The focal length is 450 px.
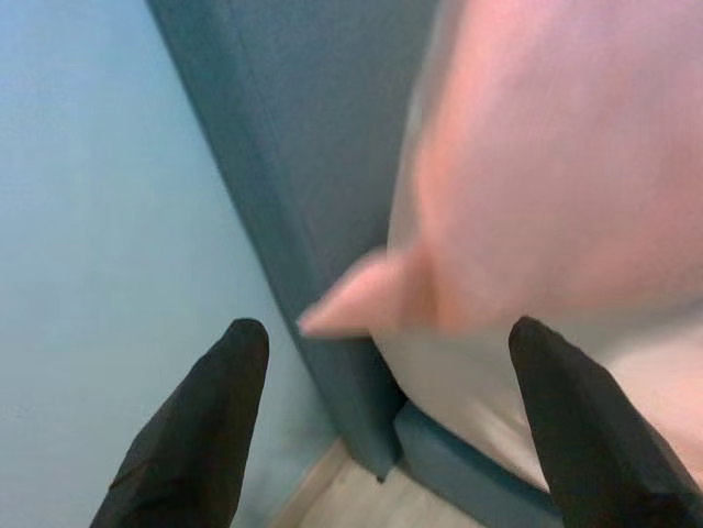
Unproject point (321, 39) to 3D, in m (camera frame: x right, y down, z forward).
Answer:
(-0.028, -0.189, 0.376)

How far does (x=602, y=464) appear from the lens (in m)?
0.07

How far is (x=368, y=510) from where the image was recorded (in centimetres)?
78.2

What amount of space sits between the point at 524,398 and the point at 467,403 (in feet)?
1.16

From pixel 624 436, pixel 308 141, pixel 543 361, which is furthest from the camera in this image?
pixel 308 141

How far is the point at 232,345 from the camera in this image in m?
0.09

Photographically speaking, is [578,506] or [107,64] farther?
[107,64]

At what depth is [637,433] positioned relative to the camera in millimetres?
69

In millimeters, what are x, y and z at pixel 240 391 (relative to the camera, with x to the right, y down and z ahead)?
(-21, 24, 83)

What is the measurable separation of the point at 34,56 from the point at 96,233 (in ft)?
0.43

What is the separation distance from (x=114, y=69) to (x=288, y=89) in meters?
0.13

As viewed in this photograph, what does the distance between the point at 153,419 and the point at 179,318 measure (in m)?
0.40

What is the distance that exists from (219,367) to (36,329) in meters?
0.35

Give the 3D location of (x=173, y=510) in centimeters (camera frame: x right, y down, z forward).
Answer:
(-2.5, 3.4, 6.2)

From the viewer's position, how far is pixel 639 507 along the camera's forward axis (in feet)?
0.20

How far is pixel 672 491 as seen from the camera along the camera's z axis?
2.38 inches

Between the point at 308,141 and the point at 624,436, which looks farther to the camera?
the point at 308,141

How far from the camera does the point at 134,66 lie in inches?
13.69

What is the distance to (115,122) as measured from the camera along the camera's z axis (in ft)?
1.15

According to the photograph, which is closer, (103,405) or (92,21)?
(92,21)

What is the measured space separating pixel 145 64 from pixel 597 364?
0.39 meters

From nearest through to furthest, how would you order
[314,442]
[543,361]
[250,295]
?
[543,361]
[250,295]
[314,442]

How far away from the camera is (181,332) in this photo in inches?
17.87
